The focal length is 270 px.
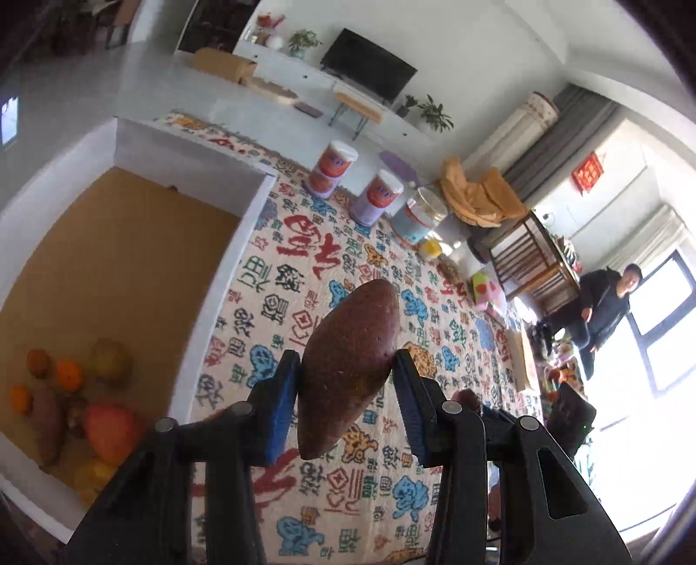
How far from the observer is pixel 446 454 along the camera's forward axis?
0.060 m

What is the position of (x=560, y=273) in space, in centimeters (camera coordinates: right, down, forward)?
(257.1, -16.4, 242.0)

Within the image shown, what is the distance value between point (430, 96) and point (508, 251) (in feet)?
5.938

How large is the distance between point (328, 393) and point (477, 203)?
2365mm

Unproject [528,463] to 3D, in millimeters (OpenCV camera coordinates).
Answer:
(46, 43, 44)

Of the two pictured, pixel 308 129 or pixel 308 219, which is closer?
pixel 308 219

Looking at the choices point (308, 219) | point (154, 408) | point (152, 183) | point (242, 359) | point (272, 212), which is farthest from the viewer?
point (308, 219)

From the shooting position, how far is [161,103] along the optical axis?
1.231m

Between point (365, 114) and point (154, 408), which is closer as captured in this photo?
point (154, 408)

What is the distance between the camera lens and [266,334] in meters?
0.340

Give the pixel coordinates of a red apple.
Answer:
[111,430]

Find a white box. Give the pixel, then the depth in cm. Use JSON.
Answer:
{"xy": [226, 278], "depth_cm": 23.8}

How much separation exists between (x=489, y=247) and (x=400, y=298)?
2.431 m

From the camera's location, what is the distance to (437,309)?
58.1cm

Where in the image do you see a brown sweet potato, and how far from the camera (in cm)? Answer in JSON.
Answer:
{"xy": [348, 365], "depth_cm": 10.9}

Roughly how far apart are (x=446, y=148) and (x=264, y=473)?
126.81 inches

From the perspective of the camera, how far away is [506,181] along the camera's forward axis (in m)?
2.337

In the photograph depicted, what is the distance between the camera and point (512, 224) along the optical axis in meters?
2.250

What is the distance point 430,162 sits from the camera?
2692mm

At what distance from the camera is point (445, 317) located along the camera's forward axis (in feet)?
1.913
